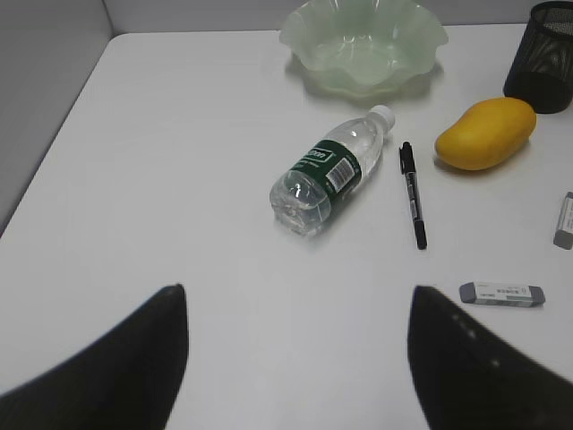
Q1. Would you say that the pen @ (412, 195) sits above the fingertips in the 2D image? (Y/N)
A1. Y.

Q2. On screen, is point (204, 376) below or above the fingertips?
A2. In the image, point (204, 376) is below the fingertips.

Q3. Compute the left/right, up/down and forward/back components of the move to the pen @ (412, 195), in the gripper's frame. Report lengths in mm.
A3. It's 121 mm right, 80 mm down and 317 mm forward.

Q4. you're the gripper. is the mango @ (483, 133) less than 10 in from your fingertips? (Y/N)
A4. N

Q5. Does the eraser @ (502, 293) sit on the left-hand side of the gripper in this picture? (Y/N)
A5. N

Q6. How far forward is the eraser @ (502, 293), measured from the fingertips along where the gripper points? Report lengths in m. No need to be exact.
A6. Close to 0.22 m.

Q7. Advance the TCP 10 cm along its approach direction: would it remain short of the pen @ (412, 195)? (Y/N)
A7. Y

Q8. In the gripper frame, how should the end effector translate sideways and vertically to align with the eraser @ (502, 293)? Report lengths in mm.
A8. It's 175 mm right and 129 mm down.

